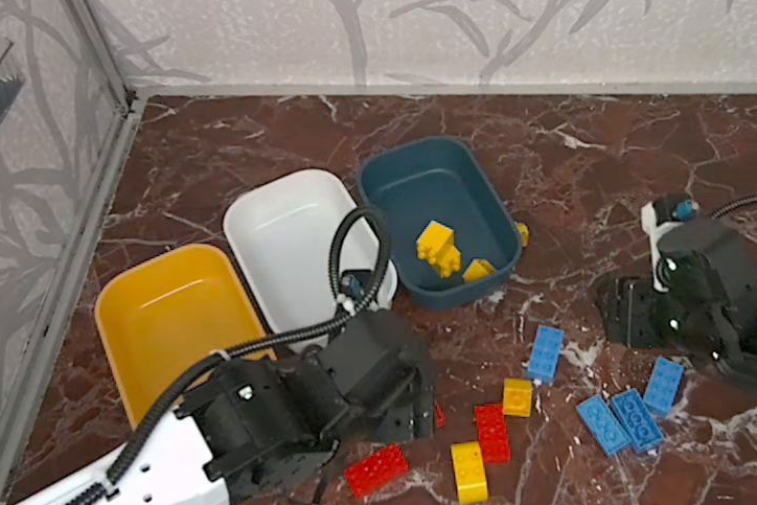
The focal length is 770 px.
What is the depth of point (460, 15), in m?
1.17
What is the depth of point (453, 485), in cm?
83.8
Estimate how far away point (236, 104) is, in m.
1.24
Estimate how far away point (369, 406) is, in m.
0.57
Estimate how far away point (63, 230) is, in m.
1.11
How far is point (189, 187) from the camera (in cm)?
111.3
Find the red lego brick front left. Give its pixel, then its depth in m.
(386, 465), 0.843 m
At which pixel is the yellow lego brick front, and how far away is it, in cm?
(468, 463), 84.3 cm
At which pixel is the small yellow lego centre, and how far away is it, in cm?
(517, 402), 89.4 cm
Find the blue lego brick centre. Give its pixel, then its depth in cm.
(547, 353), 93.5 cm
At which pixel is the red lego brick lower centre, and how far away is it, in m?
(495, 432), 0.863 m
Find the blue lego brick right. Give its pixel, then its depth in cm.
(662, 390), 90.3 cm
